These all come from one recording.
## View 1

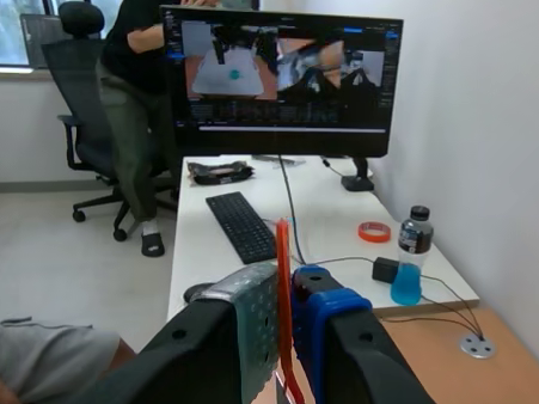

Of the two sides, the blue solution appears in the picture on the right.
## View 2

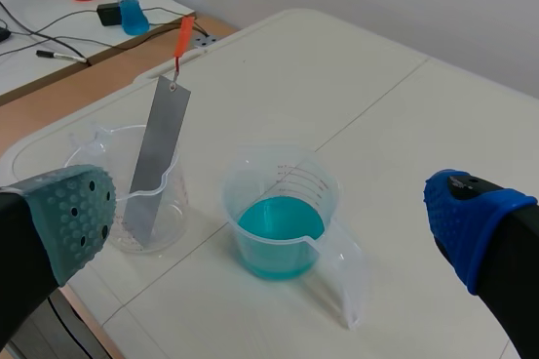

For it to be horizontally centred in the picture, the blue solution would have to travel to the right.
